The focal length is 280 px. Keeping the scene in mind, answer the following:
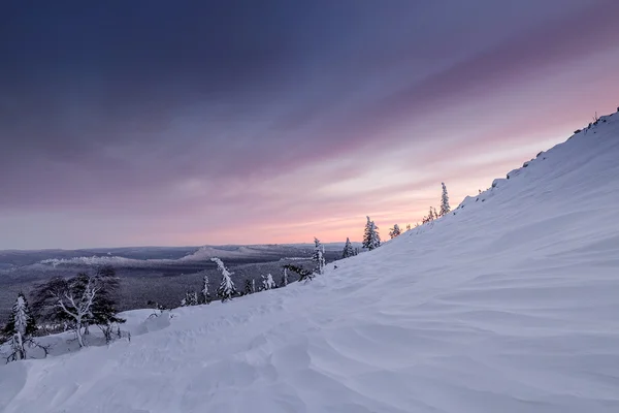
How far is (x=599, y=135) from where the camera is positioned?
521 inches

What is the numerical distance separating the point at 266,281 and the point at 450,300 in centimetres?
6111

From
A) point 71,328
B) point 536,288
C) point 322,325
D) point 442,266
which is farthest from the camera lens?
point 71,328

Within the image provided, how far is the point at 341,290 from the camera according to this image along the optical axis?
37.1 ft

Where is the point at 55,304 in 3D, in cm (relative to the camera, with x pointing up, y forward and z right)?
(-673, 1956, -1755)

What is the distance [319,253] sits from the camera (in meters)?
46.5

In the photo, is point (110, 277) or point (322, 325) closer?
point (322, 325)

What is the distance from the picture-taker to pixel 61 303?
19.3 metres

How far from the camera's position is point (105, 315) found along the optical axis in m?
20.8

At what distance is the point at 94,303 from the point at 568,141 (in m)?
32.1

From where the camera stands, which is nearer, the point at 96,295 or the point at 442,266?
the point at 442,266

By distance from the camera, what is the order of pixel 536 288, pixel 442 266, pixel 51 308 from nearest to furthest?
pixel 536 288, pixel 442 266, pixel 51 308

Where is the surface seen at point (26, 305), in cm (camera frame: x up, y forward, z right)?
(-803, 2311, -2309)

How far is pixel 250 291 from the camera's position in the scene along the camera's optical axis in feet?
230

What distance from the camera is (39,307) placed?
18797 mm

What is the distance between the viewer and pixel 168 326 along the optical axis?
56.6 ft

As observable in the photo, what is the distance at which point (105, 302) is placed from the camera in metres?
21.5

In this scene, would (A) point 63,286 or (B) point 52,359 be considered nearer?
(B) point 52,359

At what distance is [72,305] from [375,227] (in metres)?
45.3

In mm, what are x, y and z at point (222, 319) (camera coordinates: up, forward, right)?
(-5681, 14250, -4384)

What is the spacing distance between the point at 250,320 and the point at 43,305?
1685cm

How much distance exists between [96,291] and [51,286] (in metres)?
2.68

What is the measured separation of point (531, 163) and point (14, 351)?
33.9 m
